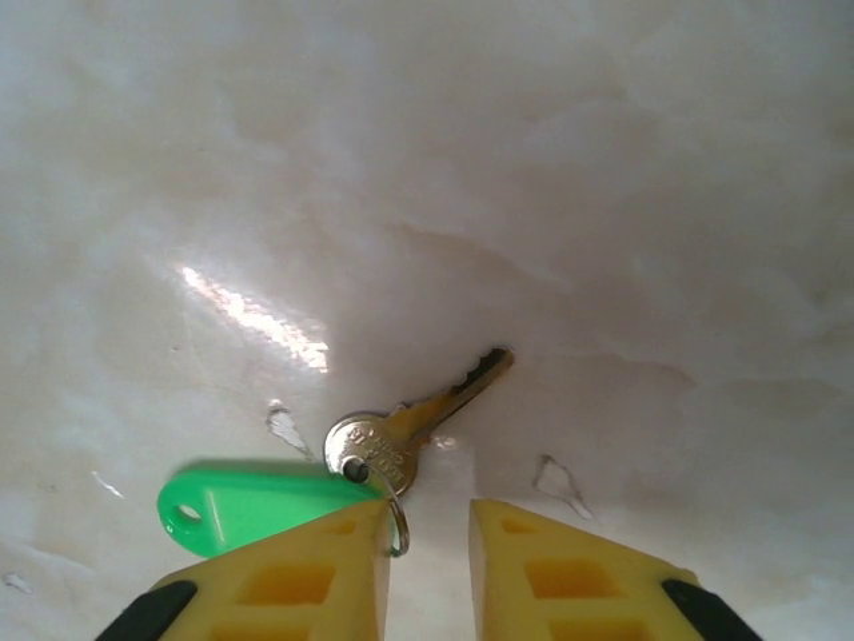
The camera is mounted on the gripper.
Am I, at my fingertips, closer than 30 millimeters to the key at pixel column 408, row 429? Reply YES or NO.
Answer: YES
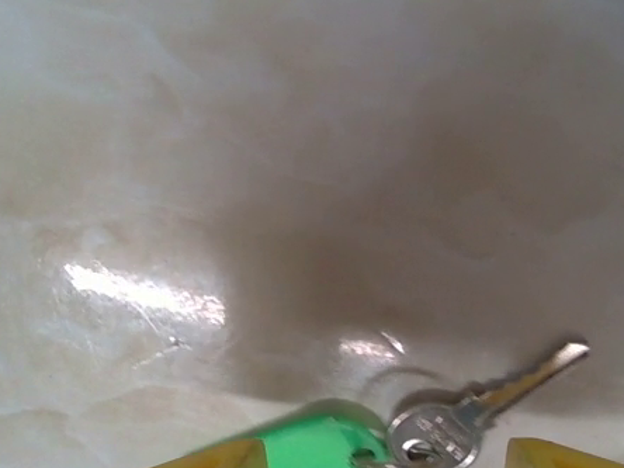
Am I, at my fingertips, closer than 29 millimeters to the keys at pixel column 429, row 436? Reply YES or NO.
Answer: YES
